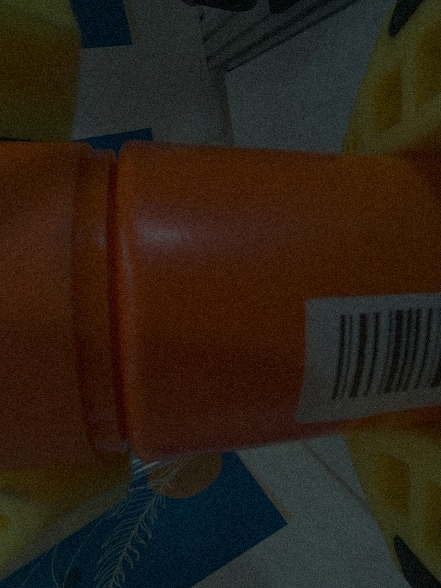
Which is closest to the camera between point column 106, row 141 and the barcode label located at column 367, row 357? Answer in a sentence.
That would be the barcode label located at column 367, row 357.

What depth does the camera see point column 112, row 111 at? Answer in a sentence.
It's about 23.1 in away.

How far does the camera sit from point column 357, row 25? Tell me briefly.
About 13.8 in from the camera.

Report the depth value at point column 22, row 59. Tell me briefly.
Estimated at 1.9 in.

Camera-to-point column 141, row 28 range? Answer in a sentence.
The camera is 22.4 in from point column 141, row 28.

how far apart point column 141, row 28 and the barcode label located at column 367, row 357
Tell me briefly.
Looks like 27.2 in.

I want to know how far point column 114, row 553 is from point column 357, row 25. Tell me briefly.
Straight line: 33.0 in.

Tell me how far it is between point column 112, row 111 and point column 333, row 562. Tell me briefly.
31.5 in or so.

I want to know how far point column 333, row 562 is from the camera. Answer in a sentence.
The depth is 22.0 in.

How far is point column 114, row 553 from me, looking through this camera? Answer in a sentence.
It's roughly 24.9 in from the lens.

